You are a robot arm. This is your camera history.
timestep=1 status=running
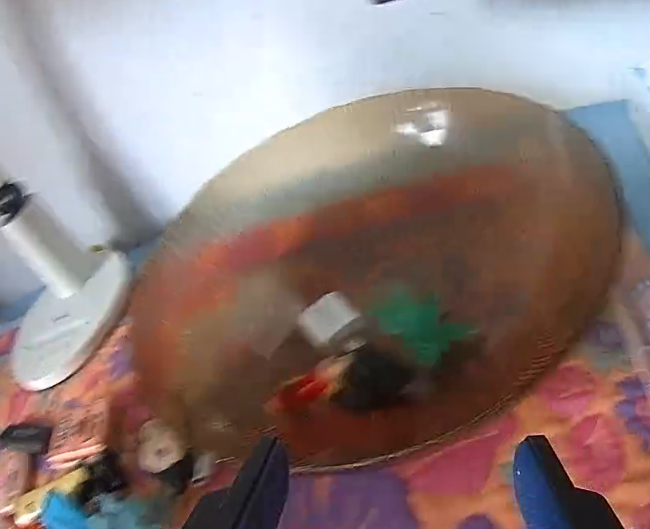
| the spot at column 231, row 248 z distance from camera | 340 mm. |
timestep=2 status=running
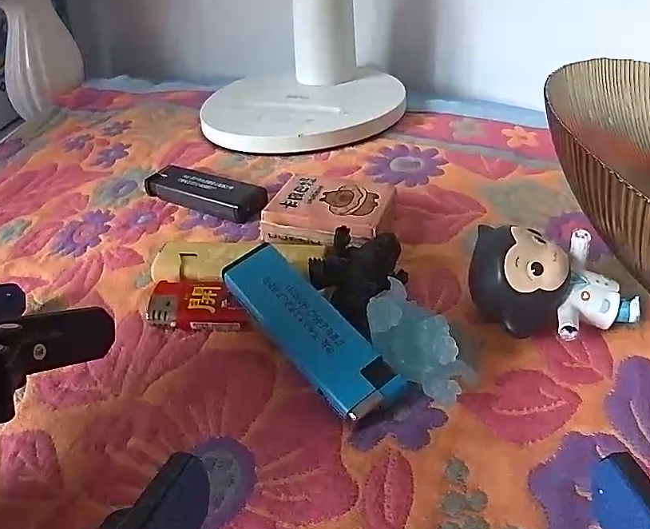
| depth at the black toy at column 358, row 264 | 196 mm. |
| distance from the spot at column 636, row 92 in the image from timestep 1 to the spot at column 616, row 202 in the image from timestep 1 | 201 mm. |
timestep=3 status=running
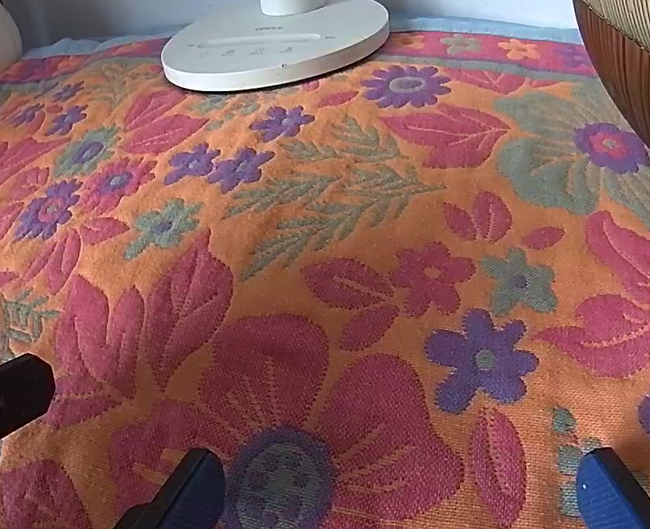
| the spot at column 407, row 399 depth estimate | 129 mm. |
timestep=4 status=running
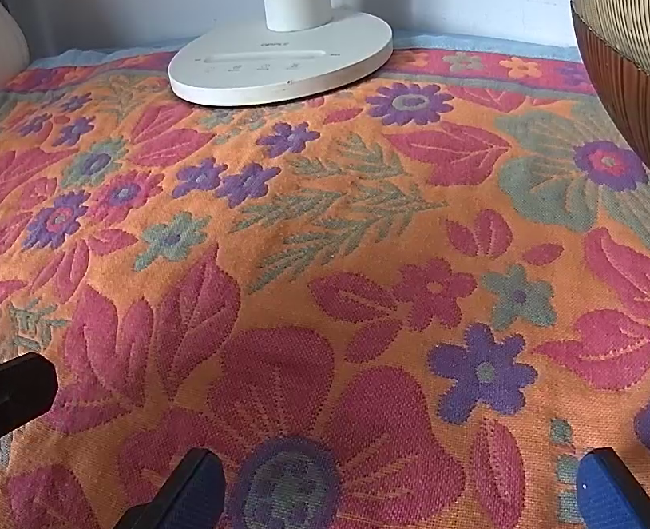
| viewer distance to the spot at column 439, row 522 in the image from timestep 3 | 104 mm. |
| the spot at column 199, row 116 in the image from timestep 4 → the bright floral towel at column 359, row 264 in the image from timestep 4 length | 165 mm. |
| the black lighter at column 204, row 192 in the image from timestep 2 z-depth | 265 mm. |
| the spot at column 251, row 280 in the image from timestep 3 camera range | 168 mm. |
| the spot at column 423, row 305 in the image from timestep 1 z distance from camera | 274 mm. |
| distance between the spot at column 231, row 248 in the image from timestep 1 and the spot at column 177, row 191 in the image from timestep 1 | 170 mm. |
